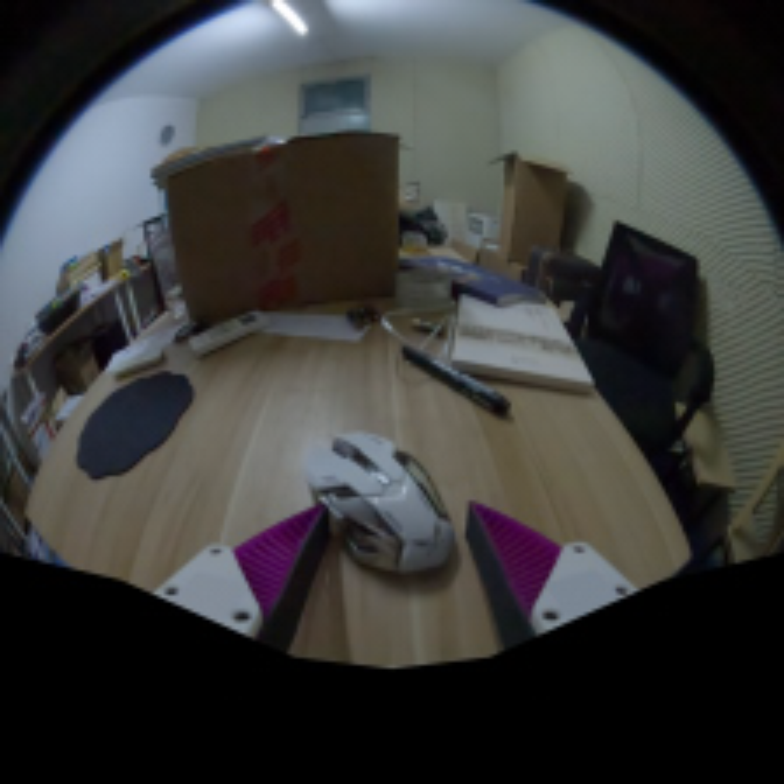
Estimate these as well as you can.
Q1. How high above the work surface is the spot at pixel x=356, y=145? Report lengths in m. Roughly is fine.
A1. 0.29 meters

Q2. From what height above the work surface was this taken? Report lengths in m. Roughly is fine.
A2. 0.19 meters

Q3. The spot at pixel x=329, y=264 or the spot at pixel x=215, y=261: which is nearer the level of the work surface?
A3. the spot at pixel x=329, y=264

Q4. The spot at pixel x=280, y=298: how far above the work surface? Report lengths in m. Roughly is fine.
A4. 0.02 meters

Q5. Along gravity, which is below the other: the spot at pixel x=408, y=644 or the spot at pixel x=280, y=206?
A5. the spot at pixel x=408, y=644

